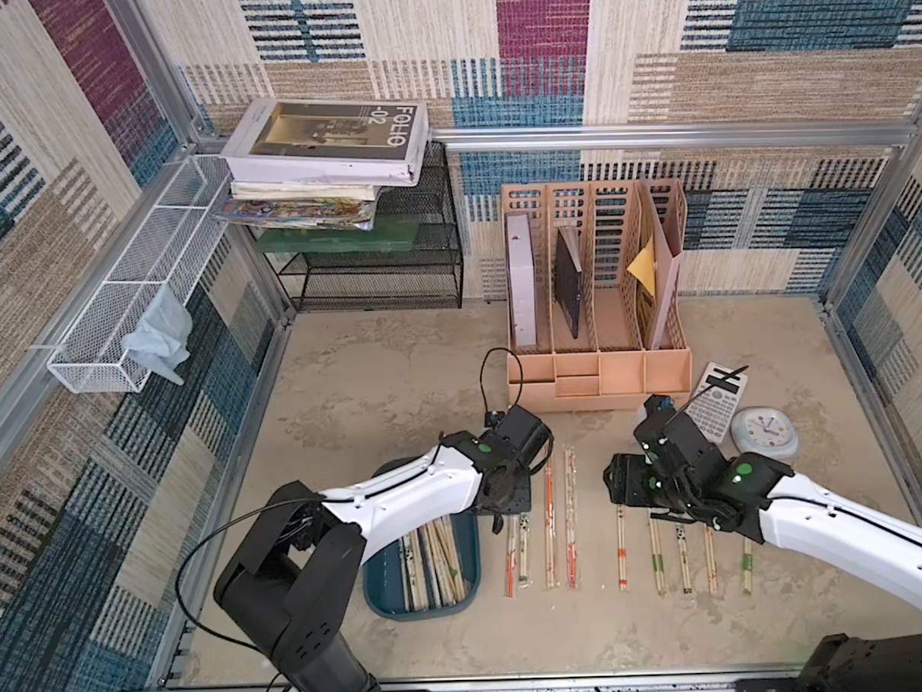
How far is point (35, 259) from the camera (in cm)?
66.0
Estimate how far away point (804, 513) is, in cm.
53.7
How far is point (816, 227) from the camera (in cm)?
114.6
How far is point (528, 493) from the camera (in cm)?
81.8
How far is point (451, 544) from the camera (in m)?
0.891
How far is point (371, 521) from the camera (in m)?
0.494
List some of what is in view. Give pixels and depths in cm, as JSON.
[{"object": "green folder on rack", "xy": [390, 234], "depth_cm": 104.9}, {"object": "black notebook in organizer", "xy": [567, 250], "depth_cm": 107.0}, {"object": "yellow paper folder", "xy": [641, 267], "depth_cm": 91.9}, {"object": "stack of colourful magazines", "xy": [261, 206], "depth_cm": 84.0}, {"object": "white binder in organizer", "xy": [519, 247], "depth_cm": 103.9}, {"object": "crumpled pale blue cloth", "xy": [161, 341], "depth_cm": 67.6}]
